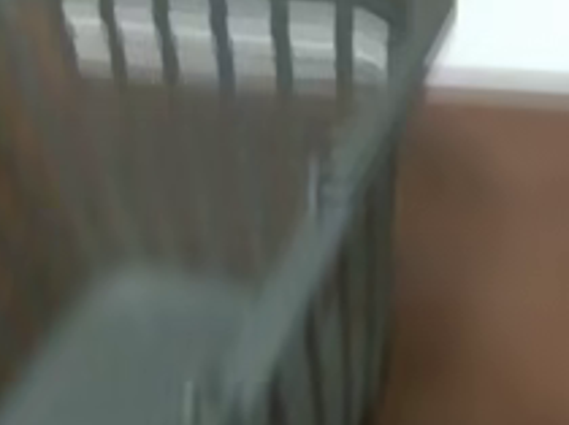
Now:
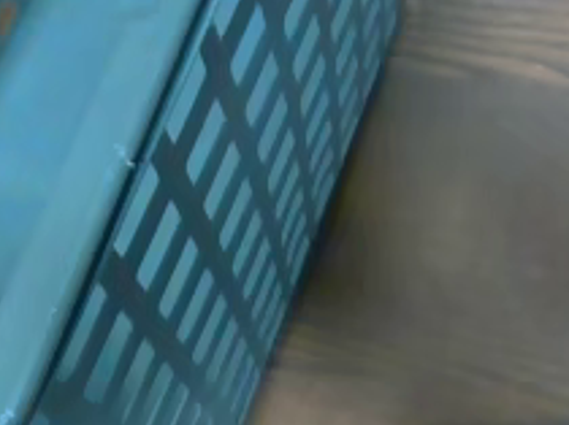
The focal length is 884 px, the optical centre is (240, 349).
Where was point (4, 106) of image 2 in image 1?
[22, 418]
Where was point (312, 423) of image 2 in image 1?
out of view
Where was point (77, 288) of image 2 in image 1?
out of view
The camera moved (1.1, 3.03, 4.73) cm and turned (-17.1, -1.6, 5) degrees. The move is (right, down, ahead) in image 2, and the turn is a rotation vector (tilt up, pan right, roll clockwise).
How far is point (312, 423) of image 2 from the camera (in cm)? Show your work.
Same point in image 1: out of view, so can't triangulate
Estimated depth ~ 44.2 cm
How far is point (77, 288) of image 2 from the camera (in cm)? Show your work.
Same point in image 1: out of view, so can't triangulate
Estimated depth ~ 18.1 cm
